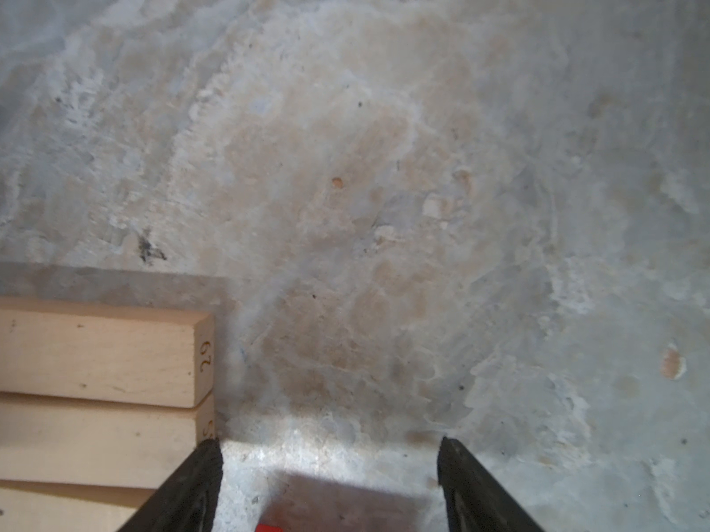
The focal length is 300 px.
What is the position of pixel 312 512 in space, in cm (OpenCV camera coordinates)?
(-1.6, 8.5, 10.4)

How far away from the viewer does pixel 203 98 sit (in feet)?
0.297

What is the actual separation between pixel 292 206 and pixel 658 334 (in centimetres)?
12.5

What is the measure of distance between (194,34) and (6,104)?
0.206ft

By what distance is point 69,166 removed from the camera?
0.294ft

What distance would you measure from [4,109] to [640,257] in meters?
0.204

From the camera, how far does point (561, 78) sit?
9.7 cm

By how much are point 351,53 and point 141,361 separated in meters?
0.106

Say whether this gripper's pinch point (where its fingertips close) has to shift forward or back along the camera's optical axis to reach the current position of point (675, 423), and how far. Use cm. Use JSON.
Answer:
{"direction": "forward", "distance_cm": 1.7}

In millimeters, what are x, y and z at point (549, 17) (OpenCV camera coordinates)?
(55, -66, 95)

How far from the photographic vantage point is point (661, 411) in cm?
10.7

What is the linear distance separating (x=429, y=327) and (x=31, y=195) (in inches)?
5.35

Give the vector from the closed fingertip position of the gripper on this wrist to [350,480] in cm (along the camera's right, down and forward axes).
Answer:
(0.8, 1.6, 1.3)

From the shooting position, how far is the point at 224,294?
0.096m

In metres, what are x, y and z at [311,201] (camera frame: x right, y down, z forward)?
(-0.014, -0.019, 0.095)

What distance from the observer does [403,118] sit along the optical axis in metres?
0.095

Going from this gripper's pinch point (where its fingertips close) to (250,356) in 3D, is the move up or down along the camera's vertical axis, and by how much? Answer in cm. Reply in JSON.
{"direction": "up", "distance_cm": 2.7}

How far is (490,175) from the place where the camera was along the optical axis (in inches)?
3.85

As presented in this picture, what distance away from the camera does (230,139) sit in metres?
0.092

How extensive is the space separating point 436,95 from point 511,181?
0.111 ft

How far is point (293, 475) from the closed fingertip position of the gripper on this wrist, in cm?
2.3

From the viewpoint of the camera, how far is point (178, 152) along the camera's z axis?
91 millimetres
